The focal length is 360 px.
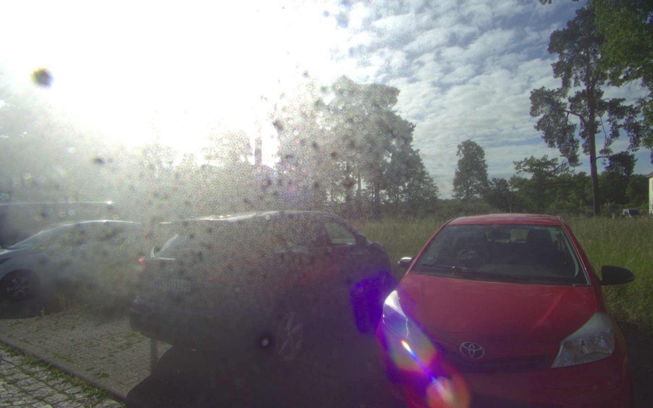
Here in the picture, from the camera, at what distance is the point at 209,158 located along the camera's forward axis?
68.3 metres

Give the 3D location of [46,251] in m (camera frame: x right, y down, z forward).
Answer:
(-5.74, 0.94, 7.16)

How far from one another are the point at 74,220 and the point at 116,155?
6763cm

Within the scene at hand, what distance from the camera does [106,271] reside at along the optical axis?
675 centimetres

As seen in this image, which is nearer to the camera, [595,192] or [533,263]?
[533,263]

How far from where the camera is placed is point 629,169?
33.8m

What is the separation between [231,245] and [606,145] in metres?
44.5

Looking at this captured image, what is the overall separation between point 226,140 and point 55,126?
40.5 m

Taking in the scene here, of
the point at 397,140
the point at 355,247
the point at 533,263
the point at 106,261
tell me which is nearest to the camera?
the point at 533,263

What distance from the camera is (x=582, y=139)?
3871 cm

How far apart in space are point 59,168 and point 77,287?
42323 millimetres

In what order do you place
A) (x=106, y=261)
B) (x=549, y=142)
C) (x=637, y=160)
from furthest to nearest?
(x=549, y=142) → (x=637, y=160) → (x=106, y=261)

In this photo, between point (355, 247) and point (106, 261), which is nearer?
point (355, 247)

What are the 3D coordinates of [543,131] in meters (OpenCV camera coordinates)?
(24.39, -7.86, 40.99)

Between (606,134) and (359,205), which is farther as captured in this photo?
(359,205)

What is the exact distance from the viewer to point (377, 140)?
49846mm

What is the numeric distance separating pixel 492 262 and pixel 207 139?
238 feet

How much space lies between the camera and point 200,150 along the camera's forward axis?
69.8 meters

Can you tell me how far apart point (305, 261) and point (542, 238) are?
8.30 ft

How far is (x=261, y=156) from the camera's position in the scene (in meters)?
20.2

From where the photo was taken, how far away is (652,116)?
78.3 feet

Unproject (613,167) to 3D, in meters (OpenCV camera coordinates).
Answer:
(26.89, -3.30, 34.20)

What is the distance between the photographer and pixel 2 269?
21.4ft
